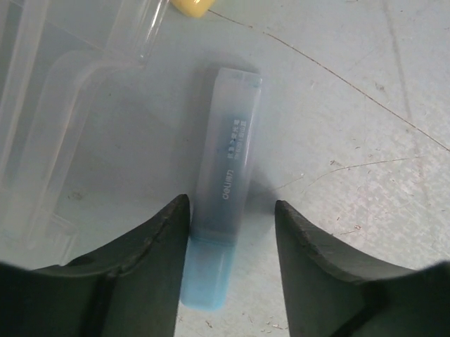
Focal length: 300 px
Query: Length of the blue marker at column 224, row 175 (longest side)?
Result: approx. 11.3 centimetres
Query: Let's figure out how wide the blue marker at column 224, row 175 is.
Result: approx. 2.4 centimetres
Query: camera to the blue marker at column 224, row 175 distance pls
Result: approx. 13.6 centimetres
